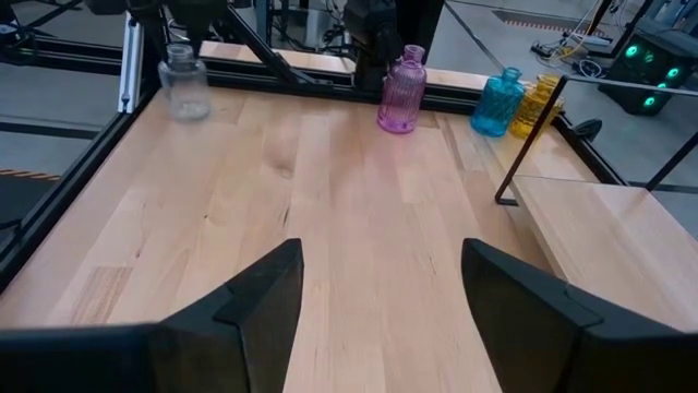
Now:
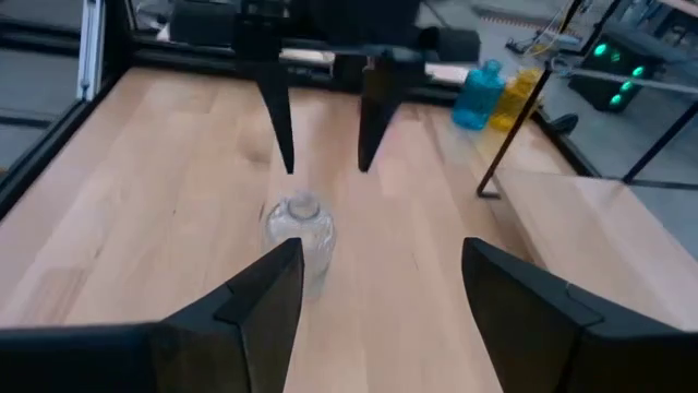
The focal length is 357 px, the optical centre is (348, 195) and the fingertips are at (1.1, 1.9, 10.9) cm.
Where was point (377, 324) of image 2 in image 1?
[394, 325]
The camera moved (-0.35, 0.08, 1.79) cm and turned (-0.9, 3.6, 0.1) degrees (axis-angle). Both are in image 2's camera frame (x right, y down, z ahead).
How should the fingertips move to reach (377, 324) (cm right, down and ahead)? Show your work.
In image 1: (394, 325)
Lens distortion: small
With the camera's turn undone = (394, 325) rotated by (0.9, -3.6, -0.1) degrees = (371, 318)
Parallax in x = 371 - 377 = -6 px, too small to triangulate
Depth ~ 31.6 cm
Right of the camera = (x - centre x) * depth / focal length = (377 - 348) * 31.6 / 357 = 2.6 cm
Down from the camera = (y - centre y) * depth / focal length = (324 - 195) * 31.6 / 357 = 11.4 cm
Offset = (right, down, depth) - fingertips = (2.6, 11.4, 31.6) - (1.1, 1.9, 10.9) = (1.5, 9.5, 20.7) cm
Would closing now pinch that exact spot? no
